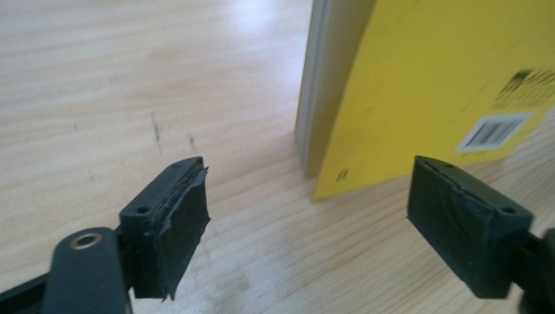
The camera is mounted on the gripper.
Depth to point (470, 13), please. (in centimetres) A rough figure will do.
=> 11
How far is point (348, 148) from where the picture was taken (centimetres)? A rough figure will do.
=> 15
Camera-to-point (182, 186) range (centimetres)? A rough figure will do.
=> 8
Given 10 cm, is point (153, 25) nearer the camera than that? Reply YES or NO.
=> NO
